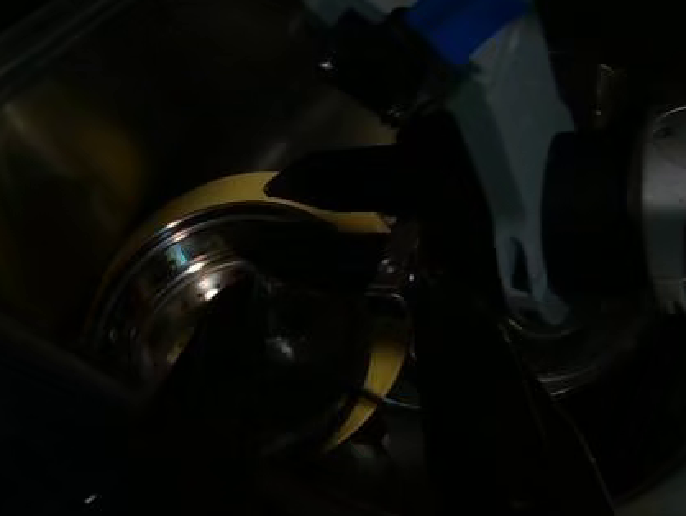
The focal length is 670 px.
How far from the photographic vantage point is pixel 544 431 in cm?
7.3

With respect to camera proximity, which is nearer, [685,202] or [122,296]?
[685,202]

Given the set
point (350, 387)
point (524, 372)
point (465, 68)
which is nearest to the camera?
point (524, 372)

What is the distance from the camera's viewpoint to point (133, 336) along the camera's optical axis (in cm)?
37.7

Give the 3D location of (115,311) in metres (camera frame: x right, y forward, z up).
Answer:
(-0.130, 0.373, -0.030)

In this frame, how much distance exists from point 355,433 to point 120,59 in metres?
0.244

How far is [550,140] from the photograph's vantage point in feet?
0.622

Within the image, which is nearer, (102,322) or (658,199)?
(658,199)

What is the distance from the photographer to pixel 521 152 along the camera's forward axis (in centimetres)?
17.9

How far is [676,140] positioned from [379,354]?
0.168 metres

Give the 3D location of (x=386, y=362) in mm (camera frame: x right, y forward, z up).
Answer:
(19, 313, -48)

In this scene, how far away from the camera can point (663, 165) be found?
176 mm

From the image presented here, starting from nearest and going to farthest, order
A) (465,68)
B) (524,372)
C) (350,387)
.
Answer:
(524,372)
(465,68)
(350,387)

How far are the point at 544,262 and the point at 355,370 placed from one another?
141 mm

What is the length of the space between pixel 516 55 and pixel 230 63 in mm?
318

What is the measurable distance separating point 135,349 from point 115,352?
1.1 centimetres

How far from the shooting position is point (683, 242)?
0.179m

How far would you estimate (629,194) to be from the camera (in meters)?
0.180

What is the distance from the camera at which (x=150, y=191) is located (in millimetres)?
431

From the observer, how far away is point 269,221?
1.222 feet

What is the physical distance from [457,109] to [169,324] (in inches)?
10.27

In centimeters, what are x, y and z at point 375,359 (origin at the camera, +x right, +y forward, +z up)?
(1.4, 31.3, -4.6)
